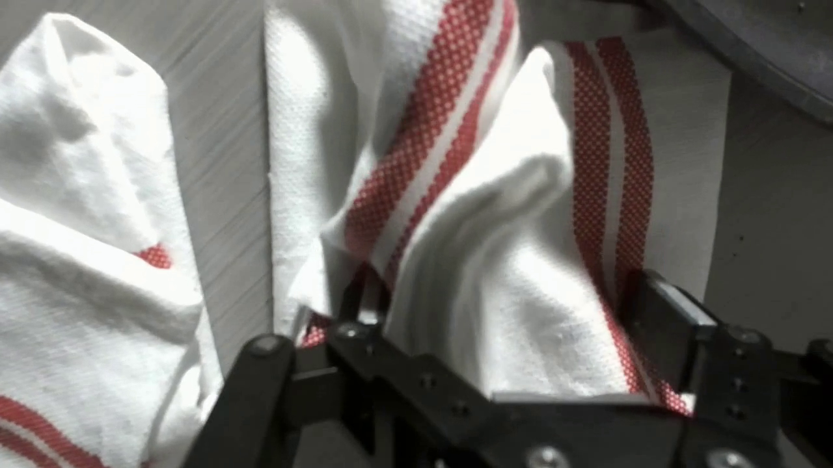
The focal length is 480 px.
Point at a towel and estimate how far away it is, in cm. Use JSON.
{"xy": [498, 127], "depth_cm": 12.9}
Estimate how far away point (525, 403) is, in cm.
9.6
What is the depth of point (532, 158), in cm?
12.4
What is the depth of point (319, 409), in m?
0.112
